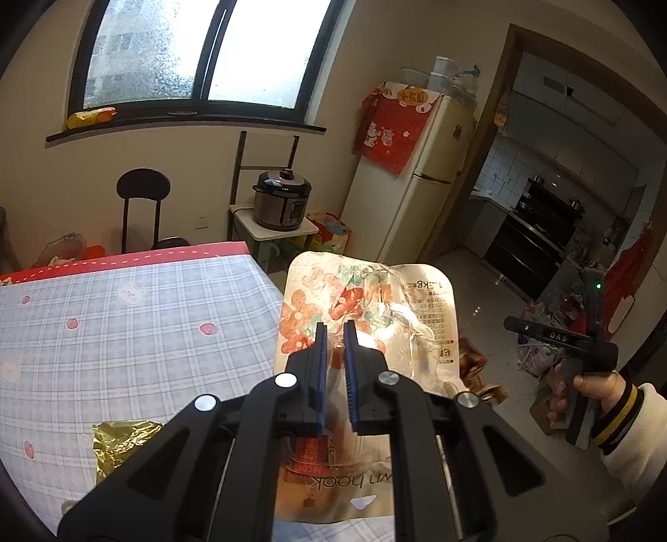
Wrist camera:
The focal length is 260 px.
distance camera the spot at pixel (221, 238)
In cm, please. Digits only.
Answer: 150
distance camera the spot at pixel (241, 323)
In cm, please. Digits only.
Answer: 40
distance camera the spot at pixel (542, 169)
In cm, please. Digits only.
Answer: 235
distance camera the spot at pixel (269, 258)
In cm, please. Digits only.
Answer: 156
